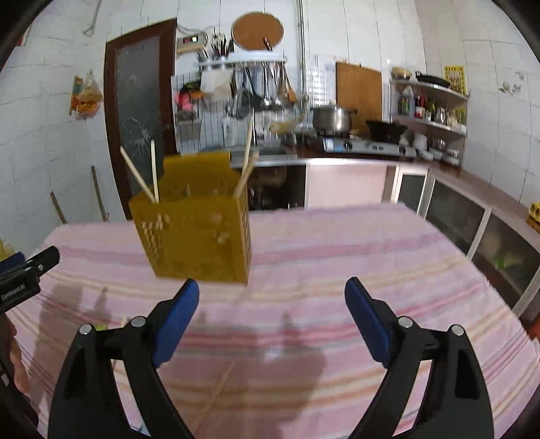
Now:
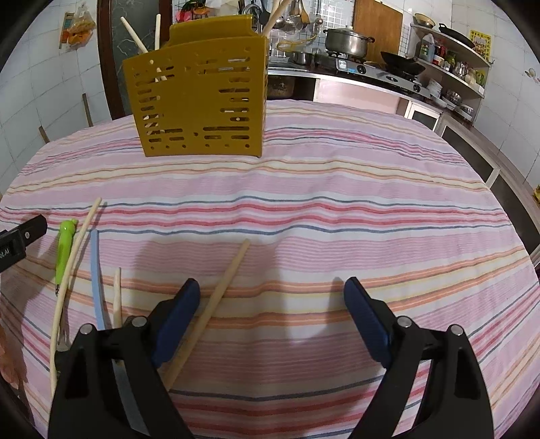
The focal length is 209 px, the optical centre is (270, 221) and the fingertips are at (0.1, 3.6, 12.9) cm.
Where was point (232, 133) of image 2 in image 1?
[222, 270]
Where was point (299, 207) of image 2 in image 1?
[274, 333]
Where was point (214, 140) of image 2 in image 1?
[209, 273]
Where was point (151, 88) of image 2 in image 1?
[155, 230]
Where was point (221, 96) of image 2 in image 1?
[209, 244]
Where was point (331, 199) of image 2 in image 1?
[298, 324]
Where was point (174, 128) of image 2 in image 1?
[177, 261]
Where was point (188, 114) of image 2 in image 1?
[186, 253]
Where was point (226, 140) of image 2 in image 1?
[218, 274]
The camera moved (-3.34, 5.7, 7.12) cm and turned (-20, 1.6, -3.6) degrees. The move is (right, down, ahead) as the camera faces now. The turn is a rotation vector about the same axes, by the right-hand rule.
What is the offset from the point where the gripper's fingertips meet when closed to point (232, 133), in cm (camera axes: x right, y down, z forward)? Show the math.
Same point in image 1: (222, 270)
Lens distortion: too large to triangulate
Depth ≈ 20.3 cm
Right of the camera ≈ -4.0 cm
Down from the camera ≈ -9.2 cm
From the fingertips = (right, down, depth) − fingertips = (-4.0, -9.2, 20.3) − (0.1, 3.6, 12.9) = (-4.1, -12.8, 7.4) cm
Between the fingers? no
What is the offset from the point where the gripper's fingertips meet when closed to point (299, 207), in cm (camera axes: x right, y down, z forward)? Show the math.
Same point in image 1: (274, 333)
Lens distortion: too large to triangulate
Depth ≈ 16.5 cm
Right of the camera = (x − centre x) × depth / focal length = (299 − 270) × 16.5 / 209 = 2.3 cm
Down from the camera = (y − centre y) × depth / focal length = (207 − 221) × 16.5 / 209 = -1.1 cm
From the fingertips = (right, down, depth) − fingertips = (2.3, -1.1, 16.5) − (0.1, 3.6, 12.9) = (2.2, -4.7, 3.6) cm
Between the fingers? no
